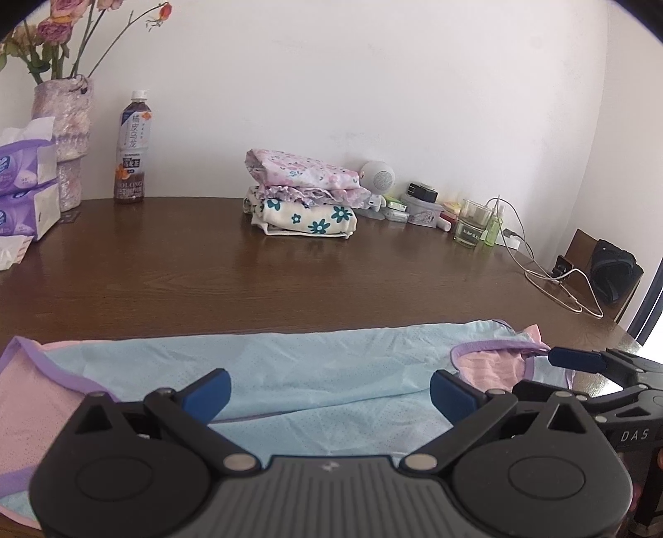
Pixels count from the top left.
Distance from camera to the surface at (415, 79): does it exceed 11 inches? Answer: Yes
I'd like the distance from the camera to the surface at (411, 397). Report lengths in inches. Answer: Around 8.4 inches
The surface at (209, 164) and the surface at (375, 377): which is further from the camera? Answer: The surface at (209, 164)
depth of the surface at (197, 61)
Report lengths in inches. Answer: Around 16.3 inches
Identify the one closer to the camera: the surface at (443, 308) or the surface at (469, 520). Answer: The surface at (469, 520)
